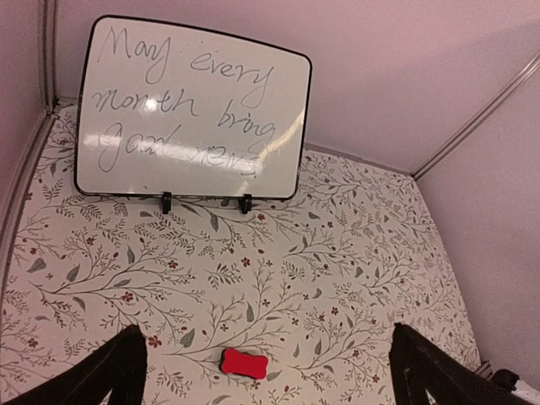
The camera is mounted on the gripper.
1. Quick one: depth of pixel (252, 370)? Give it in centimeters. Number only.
37.0
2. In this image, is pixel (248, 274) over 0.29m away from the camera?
Yes.
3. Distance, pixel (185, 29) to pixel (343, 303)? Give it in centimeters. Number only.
58.4
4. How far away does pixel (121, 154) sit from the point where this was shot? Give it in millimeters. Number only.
417
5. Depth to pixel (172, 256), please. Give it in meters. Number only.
0.437
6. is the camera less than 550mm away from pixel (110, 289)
Yes.
